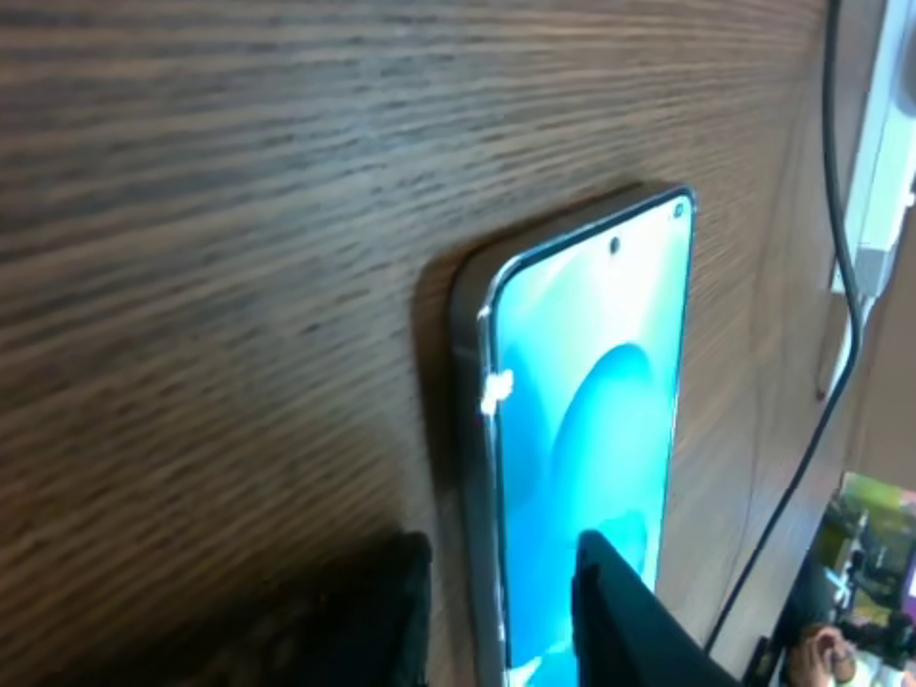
> The phone at column 590, row 439: still ahead of the fingertips after they advance 1.6 centimeters in the direction they face?
Yes
> Figure out whether the phone at column 590, row 439 lies left or right of the hand.
right
> The phone at column 590, row 439: how far above or below the gripper axis, as the wrist camera sees it? Give it in centimeters.
0.4 up
